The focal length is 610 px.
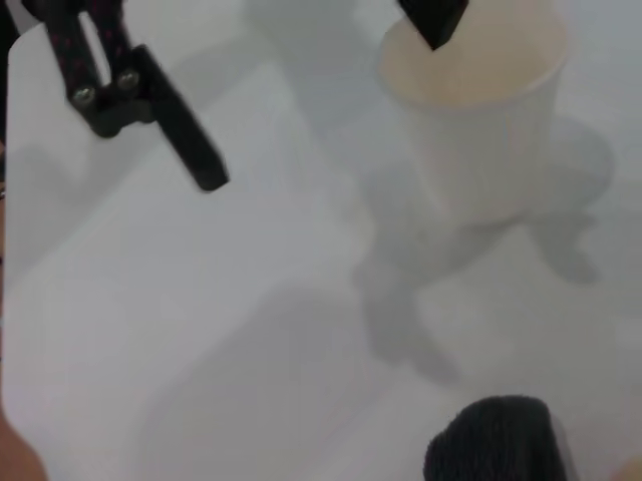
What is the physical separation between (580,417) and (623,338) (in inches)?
1.49

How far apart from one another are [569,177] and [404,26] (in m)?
0.11

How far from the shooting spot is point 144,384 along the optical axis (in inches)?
11.22

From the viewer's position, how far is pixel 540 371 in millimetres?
241

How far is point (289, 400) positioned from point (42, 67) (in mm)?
376

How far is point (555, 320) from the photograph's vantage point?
0.25 meters

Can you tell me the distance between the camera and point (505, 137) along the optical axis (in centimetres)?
23.9

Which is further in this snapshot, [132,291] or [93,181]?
[93,181]

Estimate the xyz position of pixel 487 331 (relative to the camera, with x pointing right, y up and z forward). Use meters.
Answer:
(0.067, -0.038, 0.257)

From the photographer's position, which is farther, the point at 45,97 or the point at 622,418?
the point at 45,97

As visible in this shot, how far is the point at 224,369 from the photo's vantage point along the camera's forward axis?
0.915ft

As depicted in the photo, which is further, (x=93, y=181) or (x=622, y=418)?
(x=93, y=181)

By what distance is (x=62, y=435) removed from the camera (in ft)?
0.92

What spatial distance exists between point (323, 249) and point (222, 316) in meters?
0.06

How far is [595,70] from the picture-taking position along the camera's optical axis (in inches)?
12.97

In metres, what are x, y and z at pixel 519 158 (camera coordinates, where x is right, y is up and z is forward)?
(0.079, 0.035, 0.254)

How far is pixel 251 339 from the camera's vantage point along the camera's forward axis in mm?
284

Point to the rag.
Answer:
(498,441)
